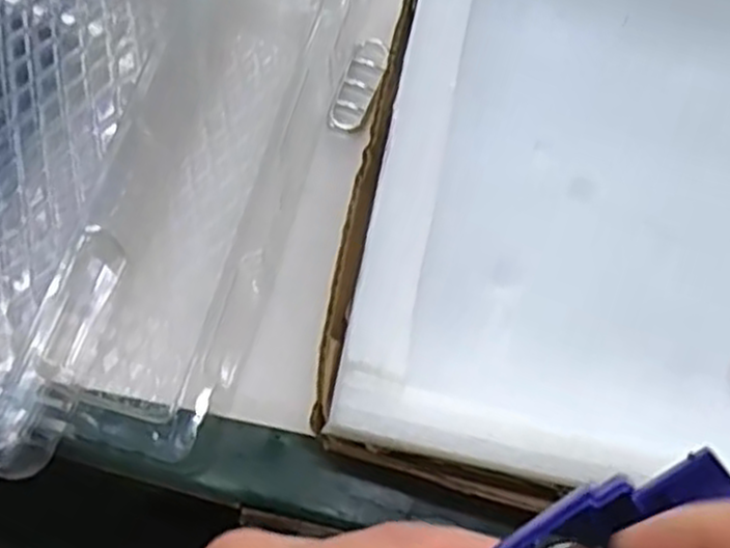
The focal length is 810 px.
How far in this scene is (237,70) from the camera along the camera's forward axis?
15.40 inches

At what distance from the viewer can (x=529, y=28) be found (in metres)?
0.349

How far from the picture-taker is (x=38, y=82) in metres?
0.340

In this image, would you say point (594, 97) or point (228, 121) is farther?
point (228, 121)

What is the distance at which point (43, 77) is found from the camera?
34.0 cm

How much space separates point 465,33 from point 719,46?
0.126 m

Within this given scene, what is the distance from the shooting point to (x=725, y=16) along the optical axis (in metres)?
0.370

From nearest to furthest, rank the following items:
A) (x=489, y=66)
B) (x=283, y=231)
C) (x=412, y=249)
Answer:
(x=412, y=249), (x=489, y=66), (x=283, y=231)

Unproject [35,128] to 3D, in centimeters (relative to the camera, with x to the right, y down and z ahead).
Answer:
(-13.5, -6.0, 33.8)

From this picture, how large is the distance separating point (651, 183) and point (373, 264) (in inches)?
5.20

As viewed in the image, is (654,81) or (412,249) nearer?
(412,249)

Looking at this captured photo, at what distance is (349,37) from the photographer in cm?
40.0

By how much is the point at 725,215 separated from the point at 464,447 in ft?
0.525

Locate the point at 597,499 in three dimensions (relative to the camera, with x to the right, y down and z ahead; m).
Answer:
(0.058, 0.056, 0.201)

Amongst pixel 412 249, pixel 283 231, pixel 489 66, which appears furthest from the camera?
pixel 283 231

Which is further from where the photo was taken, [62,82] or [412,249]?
[62,82]

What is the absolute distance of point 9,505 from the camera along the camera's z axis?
870 mm

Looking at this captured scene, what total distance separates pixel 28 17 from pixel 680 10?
0.288 m

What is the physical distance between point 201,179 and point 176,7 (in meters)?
0.076

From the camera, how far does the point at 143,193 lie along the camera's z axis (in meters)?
0.358

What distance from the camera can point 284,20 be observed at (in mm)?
402

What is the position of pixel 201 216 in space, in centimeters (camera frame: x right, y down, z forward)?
(-7.6, -2.7, 38.0)

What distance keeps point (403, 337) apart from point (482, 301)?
0.133 ft
